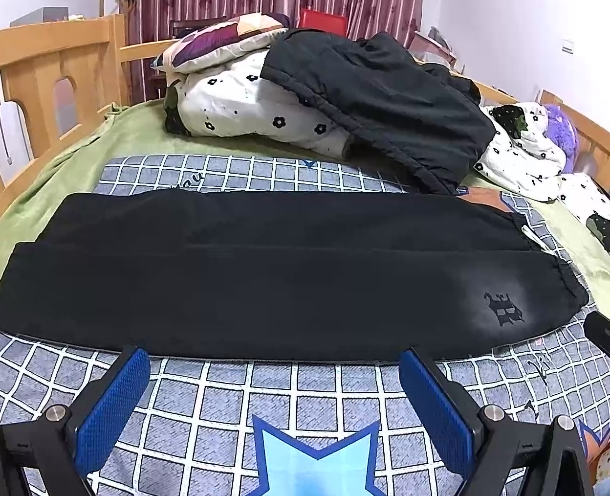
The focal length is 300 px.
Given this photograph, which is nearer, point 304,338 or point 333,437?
point 333,437

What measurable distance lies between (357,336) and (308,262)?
9.3 centimetres

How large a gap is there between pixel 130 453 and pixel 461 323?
14.10 inches

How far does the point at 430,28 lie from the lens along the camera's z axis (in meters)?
1.807

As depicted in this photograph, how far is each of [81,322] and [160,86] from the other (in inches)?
70.72

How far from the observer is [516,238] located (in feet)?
1.613

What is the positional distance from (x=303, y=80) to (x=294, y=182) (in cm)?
20.6

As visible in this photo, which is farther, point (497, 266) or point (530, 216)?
point (530, 216)

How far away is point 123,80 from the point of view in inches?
31.88

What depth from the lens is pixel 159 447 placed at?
0.592 feet

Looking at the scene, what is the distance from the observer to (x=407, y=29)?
75.72 inches

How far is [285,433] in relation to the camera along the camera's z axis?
214 millimetres

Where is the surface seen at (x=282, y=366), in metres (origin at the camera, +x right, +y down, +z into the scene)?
(-0.019, 0.110, 0.266)

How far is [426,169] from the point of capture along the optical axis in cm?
53.0

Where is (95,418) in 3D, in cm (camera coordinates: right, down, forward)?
(-5.7, 4.7, 5.8)

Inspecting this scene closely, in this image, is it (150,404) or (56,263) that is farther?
(56,263)

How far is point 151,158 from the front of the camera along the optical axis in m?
0.502

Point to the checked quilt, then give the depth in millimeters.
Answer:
[231, 413], 221 millimeters
